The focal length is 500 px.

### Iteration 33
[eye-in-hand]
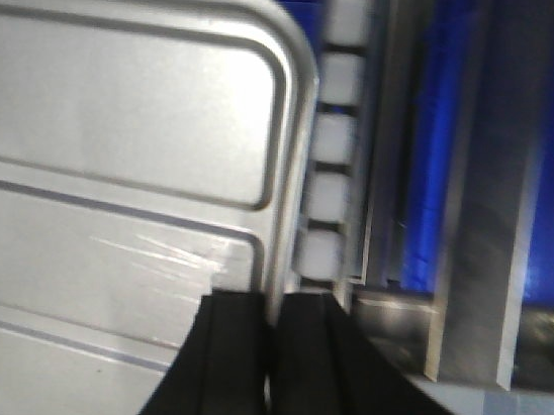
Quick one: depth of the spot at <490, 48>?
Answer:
26.1 centimetres.

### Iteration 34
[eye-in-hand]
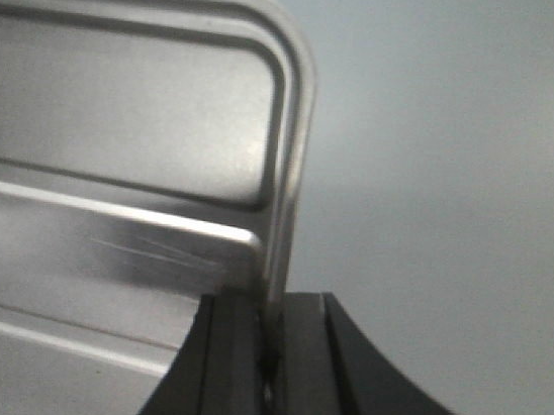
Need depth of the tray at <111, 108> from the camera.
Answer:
12.5 centimetres.

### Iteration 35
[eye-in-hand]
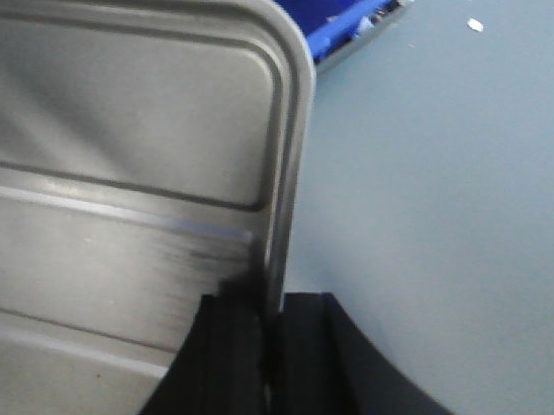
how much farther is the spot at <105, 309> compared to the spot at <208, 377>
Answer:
7.3 centimetres.
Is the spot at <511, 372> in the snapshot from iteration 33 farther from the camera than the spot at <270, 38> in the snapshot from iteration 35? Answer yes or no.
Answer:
Yes.
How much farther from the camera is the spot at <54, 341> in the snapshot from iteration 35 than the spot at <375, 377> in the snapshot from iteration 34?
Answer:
7.7 centimetres.
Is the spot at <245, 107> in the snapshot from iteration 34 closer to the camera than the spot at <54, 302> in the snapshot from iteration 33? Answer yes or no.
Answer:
Yes.
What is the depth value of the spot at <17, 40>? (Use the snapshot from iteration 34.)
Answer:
12.4 centimetres.
